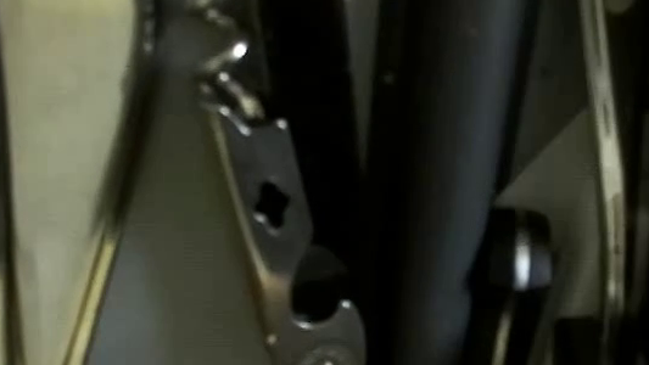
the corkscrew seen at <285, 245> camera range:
0.146 metres
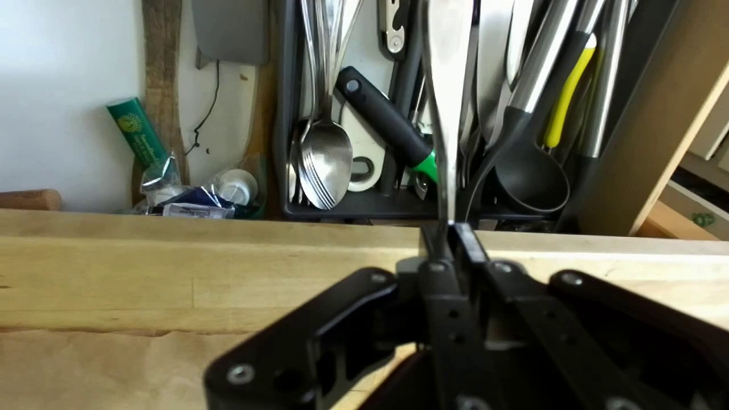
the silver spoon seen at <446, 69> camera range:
0.136 metres
